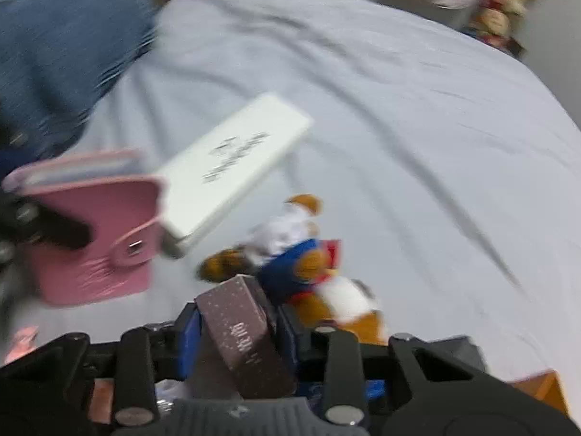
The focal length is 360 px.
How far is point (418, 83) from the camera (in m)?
0.46
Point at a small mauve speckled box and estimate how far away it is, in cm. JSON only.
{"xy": [231, 310], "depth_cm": 13.2}
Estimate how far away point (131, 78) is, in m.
0.33
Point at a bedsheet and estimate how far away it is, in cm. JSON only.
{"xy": [471, 204], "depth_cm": 34.6}
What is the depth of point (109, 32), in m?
0.28
